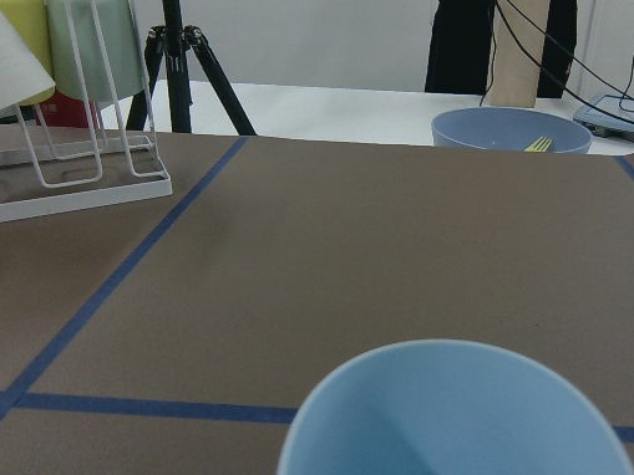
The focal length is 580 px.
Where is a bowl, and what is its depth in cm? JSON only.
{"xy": [502, 129], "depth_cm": 79.5}
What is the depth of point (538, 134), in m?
0.783
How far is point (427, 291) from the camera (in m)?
0.364
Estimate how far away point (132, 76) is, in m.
0.484
